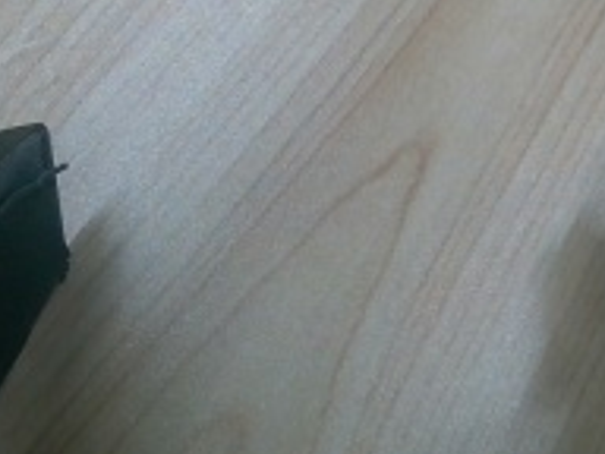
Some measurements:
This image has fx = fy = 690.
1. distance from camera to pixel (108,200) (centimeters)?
About 10.4cm
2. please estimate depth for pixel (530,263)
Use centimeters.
About 10.2cm
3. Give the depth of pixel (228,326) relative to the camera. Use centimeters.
About 9.8cm
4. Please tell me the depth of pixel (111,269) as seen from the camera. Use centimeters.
About 10.0cm
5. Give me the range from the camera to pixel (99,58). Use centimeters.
About 11.2cm
